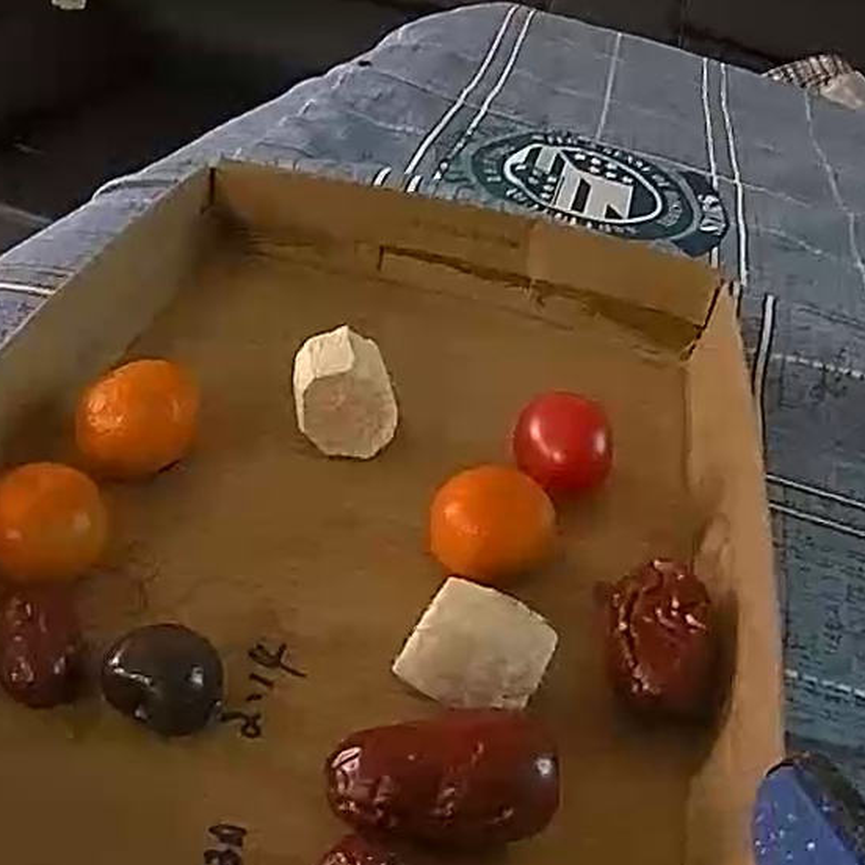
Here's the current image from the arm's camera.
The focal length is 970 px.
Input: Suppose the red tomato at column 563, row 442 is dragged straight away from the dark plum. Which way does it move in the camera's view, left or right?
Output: right
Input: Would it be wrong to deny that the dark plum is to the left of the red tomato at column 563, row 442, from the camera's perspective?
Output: yes
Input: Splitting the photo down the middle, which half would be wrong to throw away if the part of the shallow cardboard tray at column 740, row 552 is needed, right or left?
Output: right
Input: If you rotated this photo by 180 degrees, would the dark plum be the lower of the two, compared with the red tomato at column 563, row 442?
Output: no
